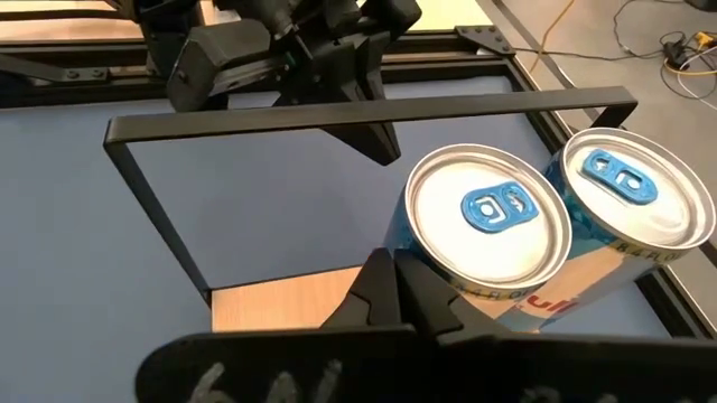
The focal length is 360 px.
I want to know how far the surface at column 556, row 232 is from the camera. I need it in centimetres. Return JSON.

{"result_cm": 11}

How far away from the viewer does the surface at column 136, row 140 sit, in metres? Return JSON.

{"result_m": 0.10}

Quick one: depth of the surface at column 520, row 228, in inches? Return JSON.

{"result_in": 4}

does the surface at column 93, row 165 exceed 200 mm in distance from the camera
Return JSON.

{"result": true}

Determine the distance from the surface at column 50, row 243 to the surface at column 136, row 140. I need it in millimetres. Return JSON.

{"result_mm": 238}

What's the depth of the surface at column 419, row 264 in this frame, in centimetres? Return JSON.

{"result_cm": 9}

